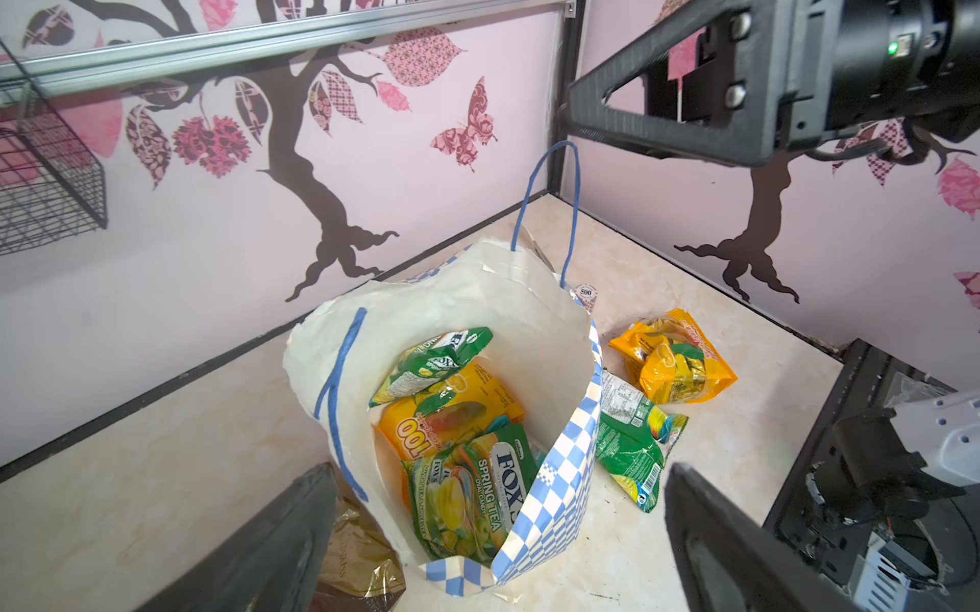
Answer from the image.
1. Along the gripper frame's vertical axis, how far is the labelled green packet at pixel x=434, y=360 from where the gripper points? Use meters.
down by 0.167 m
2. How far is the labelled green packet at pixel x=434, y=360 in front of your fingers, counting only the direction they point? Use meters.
0.274 m
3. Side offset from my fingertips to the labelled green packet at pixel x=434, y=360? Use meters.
left by 0.072 m
